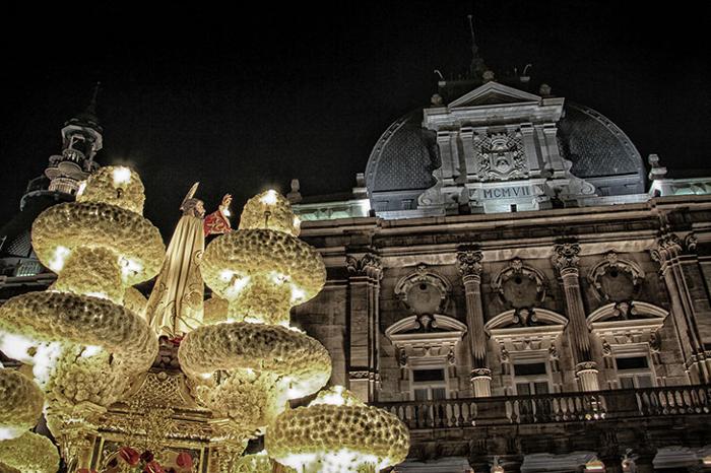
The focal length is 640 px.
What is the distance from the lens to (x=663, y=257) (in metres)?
20.2

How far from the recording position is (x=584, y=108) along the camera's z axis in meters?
25.0

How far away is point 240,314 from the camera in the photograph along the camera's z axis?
21.4ft

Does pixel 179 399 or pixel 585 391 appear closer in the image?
pixel 179 399

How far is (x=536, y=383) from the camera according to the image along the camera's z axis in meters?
19.1

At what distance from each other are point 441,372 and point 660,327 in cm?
670

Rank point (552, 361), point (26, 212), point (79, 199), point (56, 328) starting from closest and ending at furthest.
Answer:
1. point (56, 328)
2. point (79, 199)
3. point (552, 361)
4. point (26, 212)

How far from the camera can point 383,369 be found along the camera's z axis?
19.5 meters

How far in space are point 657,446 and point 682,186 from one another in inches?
385

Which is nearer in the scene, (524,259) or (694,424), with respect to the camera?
(694,424)

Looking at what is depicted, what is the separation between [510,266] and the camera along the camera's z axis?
21.1 metres

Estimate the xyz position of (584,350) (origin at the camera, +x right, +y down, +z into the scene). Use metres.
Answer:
(6.65, 3.32, 18.72)

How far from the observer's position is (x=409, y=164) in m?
24.3

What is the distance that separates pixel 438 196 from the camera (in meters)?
23.0

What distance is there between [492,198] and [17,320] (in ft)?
61.6

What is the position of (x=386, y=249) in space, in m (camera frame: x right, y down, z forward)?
(1.04, 0.42, 21.58)

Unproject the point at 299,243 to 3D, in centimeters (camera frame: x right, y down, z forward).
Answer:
(-61, 7, 700)

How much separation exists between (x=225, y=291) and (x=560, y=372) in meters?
14.6

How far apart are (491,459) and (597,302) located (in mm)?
6728

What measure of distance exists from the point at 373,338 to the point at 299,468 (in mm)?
13700

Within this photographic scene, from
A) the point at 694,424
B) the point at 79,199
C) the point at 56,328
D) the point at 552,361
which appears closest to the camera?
the point at 56,328

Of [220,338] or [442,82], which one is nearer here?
[220,338]

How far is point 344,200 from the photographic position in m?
23.1
